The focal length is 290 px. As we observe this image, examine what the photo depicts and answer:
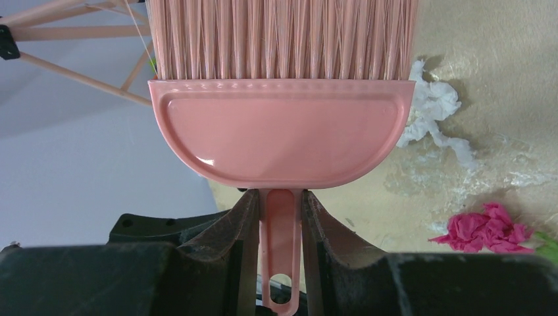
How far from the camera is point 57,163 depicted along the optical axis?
596 mm

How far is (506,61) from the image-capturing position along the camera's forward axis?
18.8 centimetres

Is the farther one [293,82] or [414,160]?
[414,160]

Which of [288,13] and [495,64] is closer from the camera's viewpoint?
[288,13]

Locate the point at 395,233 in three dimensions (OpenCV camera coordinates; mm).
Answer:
(118, 77, 304)

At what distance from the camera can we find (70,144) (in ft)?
2.009

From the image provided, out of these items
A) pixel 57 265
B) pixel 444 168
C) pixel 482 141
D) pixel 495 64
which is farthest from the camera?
pixel 444 168

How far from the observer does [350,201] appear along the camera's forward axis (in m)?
0.342

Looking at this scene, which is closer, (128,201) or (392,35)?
(392,35)

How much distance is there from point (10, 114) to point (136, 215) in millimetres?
573

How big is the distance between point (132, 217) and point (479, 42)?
0.280 meters

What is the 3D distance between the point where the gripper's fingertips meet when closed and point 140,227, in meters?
0.121

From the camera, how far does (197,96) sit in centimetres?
12.5

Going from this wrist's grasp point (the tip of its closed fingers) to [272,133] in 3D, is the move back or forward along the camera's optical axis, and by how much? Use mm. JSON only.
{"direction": "back", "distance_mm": 18}

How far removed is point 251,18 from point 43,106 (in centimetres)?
69.1

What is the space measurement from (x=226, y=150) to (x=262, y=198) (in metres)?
0.030

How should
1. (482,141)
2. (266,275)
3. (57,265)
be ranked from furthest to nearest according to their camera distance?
(482,141) → (266,275) → (57,265)

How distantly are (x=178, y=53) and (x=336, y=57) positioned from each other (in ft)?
0.221

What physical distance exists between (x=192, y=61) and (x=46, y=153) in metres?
0.652

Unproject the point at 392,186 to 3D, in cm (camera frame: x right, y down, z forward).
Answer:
(10.9, 2.4, 28.9)

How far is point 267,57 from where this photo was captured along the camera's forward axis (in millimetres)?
121

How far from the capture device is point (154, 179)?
702 millimetres

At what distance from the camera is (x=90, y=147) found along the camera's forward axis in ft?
2.078

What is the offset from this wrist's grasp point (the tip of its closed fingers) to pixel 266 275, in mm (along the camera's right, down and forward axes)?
(-8, 36, 9)

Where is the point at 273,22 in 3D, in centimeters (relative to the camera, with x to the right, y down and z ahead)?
(-0.5, -5.7, 11.7)

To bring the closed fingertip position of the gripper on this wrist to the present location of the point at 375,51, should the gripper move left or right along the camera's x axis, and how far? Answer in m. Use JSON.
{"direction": "right", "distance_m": 0.041}

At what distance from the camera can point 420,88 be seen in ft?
0.767
